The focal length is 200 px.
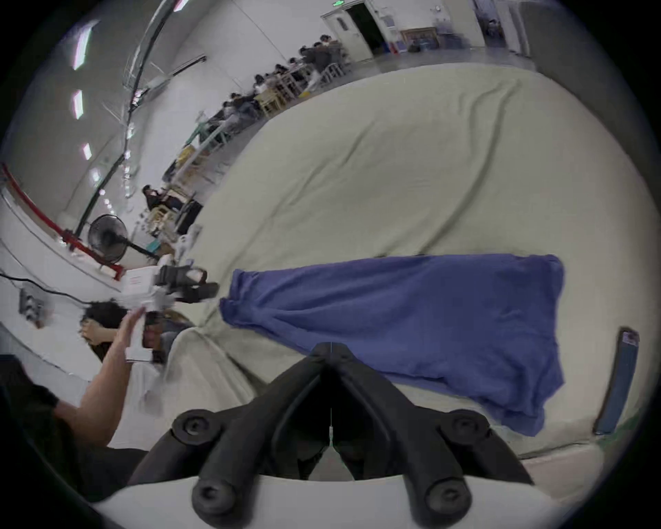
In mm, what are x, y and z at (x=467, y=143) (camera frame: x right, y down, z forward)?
(284, -252, 289)

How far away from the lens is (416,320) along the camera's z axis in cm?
21.8

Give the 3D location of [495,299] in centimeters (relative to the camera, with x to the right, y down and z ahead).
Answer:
(19.4, 4.1, 17.4)

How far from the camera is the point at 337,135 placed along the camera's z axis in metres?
0.531

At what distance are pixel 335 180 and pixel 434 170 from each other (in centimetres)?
21.7

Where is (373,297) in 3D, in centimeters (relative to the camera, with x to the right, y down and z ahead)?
(5.7, 4.3, 25.2)

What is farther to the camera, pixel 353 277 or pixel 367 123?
pixel 367 123

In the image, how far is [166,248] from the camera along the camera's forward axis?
7.659 feet

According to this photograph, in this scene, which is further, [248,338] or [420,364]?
[248,338]

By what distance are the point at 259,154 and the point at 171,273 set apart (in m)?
0.791

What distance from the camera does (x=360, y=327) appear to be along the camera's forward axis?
0.815 ft

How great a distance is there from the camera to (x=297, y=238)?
1.300ft

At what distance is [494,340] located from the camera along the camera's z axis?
158 mm

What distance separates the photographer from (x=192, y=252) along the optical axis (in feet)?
2.378

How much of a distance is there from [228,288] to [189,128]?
38.485 feet

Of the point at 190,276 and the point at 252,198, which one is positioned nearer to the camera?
the point at 190,276

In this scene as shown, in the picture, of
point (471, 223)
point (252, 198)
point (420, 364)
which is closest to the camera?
point (420, 364)

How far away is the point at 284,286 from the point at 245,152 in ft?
3.752

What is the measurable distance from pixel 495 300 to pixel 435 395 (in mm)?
132

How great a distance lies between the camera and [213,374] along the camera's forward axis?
324 millimetres

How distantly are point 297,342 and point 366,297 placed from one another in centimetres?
13.1

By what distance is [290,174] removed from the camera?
1.784 ft

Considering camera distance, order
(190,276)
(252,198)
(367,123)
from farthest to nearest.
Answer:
(252,198)
(367,123)
(190,276)
